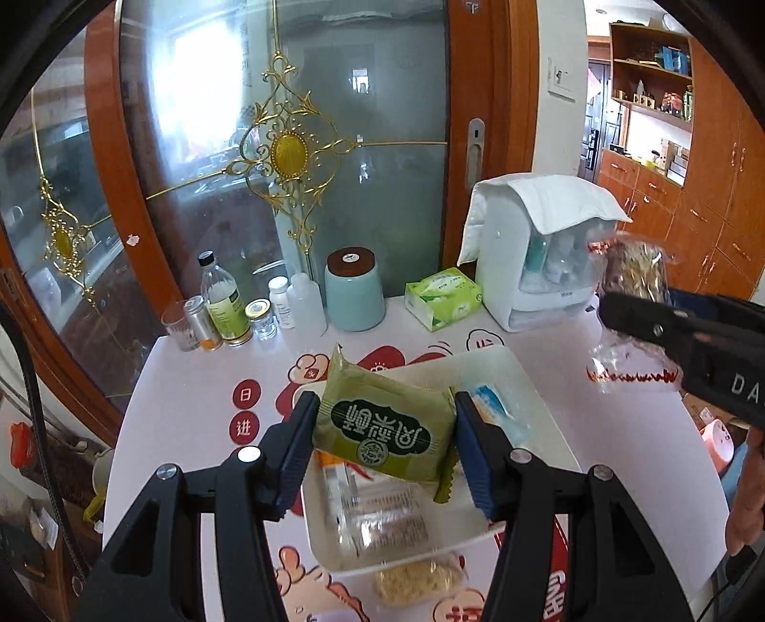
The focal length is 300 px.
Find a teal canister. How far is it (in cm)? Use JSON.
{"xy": [354, 292], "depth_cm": 51.2}
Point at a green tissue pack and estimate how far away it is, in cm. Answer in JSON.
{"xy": [442, 299], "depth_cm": 54.0}
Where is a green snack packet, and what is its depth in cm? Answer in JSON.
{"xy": [383, 426], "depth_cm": 10.5}
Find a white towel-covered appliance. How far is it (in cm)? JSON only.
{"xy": [540, 253], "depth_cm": 45.4}
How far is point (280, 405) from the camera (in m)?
0.45
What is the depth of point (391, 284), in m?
0.68
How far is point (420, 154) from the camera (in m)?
0.49
